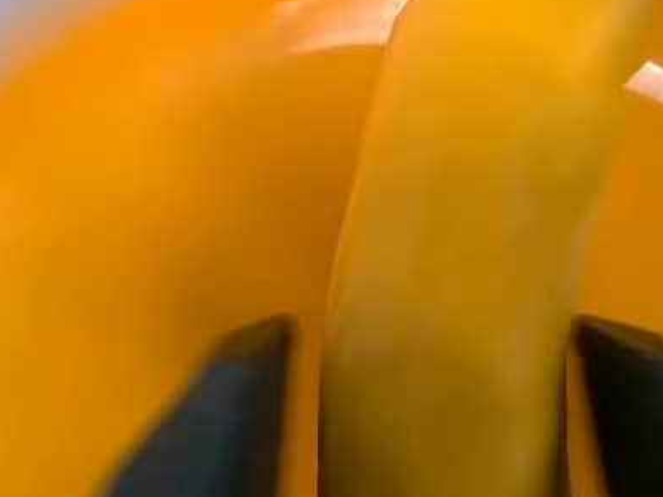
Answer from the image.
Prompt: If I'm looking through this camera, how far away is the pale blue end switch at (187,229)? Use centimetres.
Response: I can't answer that: there isn't a pale blue end switch in the photo.

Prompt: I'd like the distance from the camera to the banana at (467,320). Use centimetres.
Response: 8.1 centimeters.

